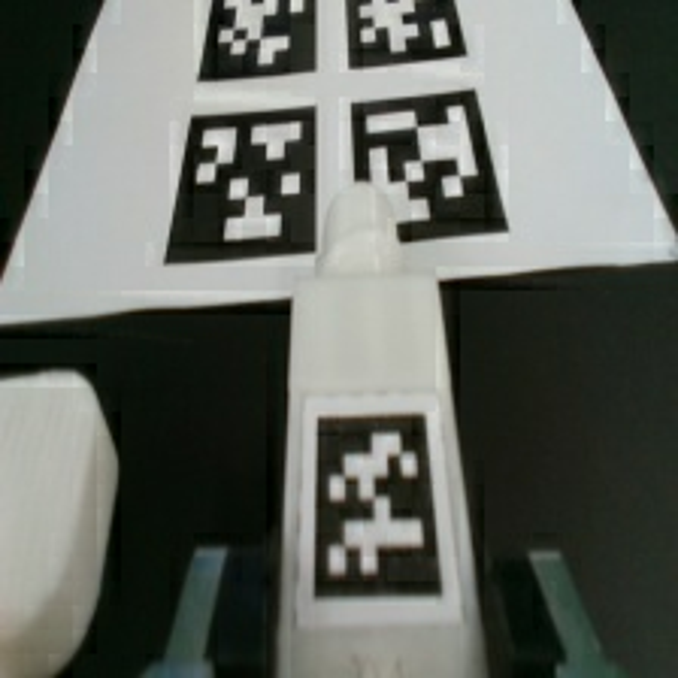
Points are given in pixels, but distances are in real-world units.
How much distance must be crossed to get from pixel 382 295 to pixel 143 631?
6.7 centimetres

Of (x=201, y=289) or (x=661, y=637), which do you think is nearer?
(x=661, y=637)

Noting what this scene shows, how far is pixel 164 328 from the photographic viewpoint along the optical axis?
0.139 meters

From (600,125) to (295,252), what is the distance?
0.368 feet

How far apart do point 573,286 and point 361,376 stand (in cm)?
8.8

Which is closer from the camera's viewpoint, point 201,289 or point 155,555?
point 155,555

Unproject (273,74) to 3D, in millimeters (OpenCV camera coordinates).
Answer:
(-28, -59, 192)

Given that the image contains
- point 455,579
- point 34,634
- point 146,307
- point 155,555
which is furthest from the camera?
point 146,307

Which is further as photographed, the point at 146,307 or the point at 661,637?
the point at 146,307

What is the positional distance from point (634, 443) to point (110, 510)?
124 mm

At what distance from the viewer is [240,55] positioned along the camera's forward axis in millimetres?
198

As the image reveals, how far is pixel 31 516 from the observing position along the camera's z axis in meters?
0.094

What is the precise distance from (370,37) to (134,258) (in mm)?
107

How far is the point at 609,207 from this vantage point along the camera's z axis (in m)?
0.153

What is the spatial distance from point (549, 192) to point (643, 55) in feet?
0.227

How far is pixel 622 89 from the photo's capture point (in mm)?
180

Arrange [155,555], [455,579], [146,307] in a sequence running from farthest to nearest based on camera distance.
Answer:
[146,307], [155,555], [455,579]

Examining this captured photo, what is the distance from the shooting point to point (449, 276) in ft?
0.471

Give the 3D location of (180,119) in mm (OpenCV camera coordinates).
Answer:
(-62, -46, 182)

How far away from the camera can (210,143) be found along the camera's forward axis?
0.574 feet

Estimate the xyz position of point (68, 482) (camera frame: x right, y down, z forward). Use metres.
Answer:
(-0.056, 0.017, 0.097)

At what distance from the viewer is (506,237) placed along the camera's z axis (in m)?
0.149

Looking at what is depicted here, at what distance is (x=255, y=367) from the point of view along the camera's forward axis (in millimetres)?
133
